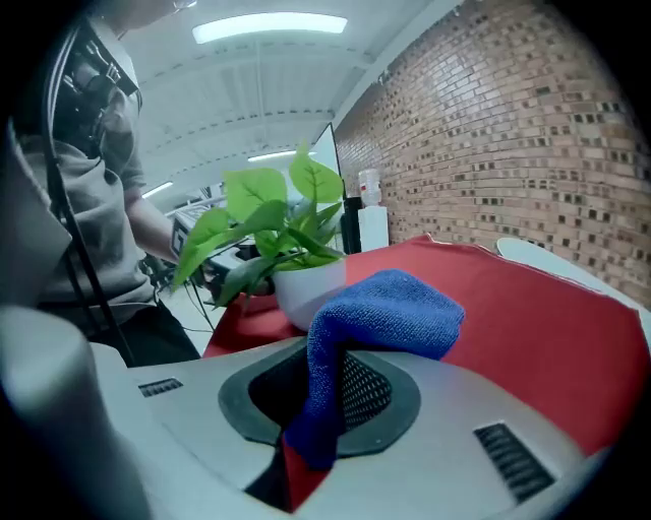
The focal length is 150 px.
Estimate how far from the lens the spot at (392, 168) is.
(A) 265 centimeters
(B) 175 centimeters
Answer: B
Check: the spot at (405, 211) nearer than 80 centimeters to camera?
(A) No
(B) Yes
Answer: A
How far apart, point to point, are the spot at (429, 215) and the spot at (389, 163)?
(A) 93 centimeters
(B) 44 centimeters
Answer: A
